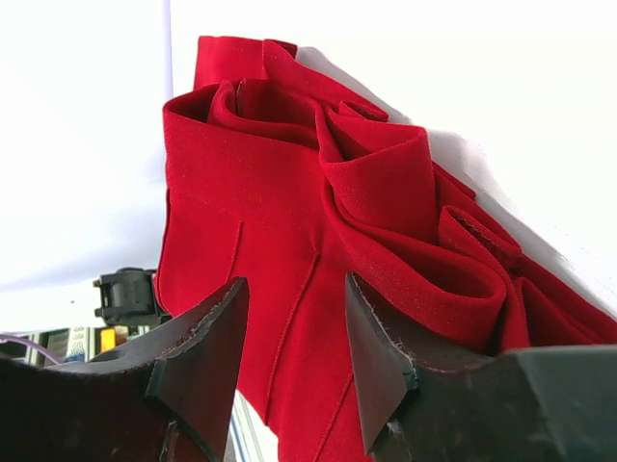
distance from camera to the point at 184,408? 7.6 cm
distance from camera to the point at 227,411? 11.2 cm
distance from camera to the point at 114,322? 55.2 cm
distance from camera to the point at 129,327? 58.1 cm
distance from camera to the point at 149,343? 8.1 cm
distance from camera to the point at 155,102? 64.4 cm
